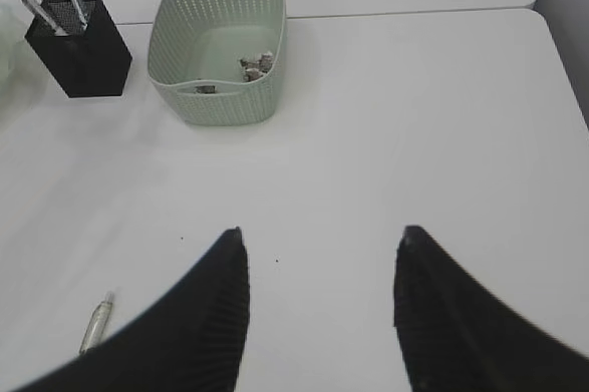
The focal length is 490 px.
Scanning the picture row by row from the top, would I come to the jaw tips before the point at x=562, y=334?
Yep.

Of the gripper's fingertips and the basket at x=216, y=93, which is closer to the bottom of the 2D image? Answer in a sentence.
The gripper's fingertips are nearer the bottom of the 2D image than the basket at x=216, y=93.

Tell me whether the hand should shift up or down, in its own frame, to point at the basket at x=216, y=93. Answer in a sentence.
In the gripper's own frame, pointing straight at the basket at x=216, y=93 requires the gripper to move down.

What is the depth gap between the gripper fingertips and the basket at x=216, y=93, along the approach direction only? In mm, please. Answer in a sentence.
The forward offset of the basket at x=216, y=93 from the gripper's fingertips along the gripper's pointing direction is 423 mm.

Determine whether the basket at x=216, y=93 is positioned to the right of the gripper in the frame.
Nope.

